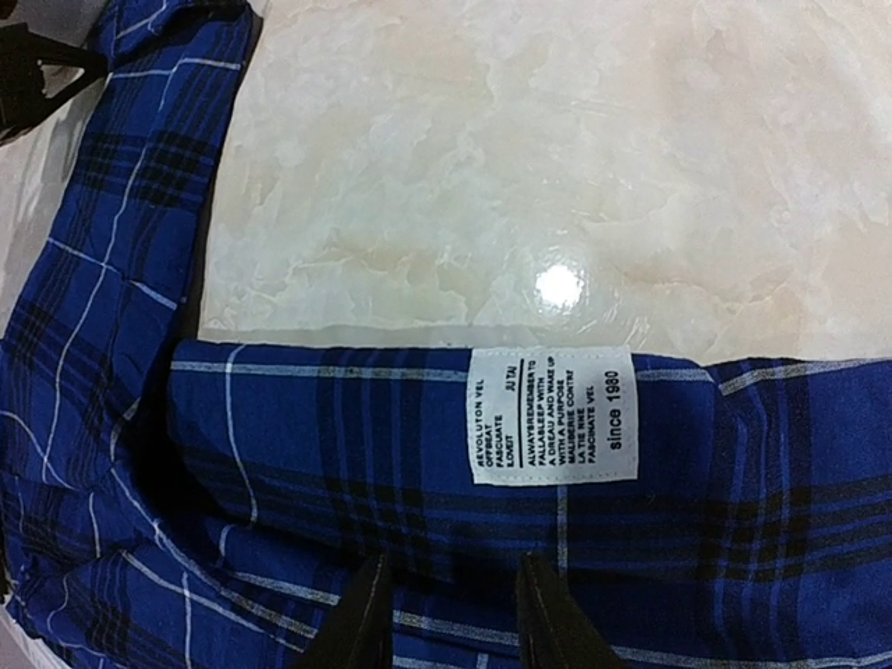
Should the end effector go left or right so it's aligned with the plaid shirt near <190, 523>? From what I can see, left.
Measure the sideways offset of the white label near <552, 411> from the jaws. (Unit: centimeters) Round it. 3 cm to the right, more or less.
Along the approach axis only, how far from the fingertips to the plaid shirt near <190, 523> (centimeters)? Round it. Around 5 cm forward.
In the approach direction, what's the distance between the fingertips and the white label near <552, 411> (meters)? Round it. It's 0.05 m.
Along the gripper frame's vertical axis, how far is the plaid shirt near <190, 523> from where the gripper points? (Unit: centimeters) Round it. You'd move 5 cm down.
